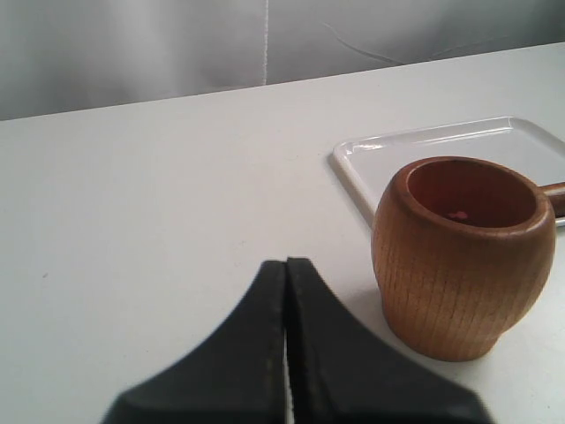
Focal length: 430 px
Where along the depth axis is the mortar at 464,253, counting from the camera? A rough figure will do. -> approx. 9 in
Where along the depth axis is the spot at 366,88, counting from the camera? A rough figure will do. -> approx. 24 in
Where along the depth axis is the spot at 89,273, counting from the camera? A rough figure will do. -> approx. 15 in
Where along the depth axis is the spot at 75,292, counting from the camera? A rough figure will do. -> approx. 15 in
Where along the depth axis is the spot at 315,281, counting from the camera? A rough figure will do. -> approx. 4 in
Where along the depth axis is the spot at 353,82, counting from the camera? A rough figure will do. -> approx. 24 in
